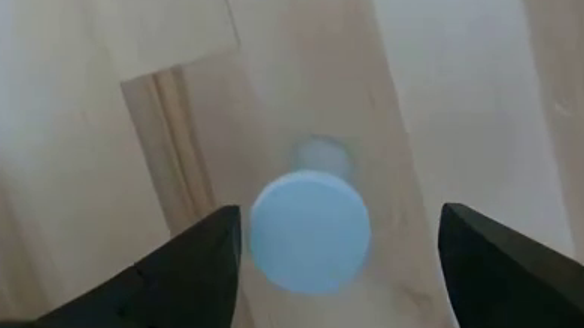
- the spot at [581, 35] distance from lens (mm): 146
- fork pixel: not in the image
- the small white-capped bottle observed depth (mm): 106
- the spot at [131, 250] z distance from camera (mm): 179
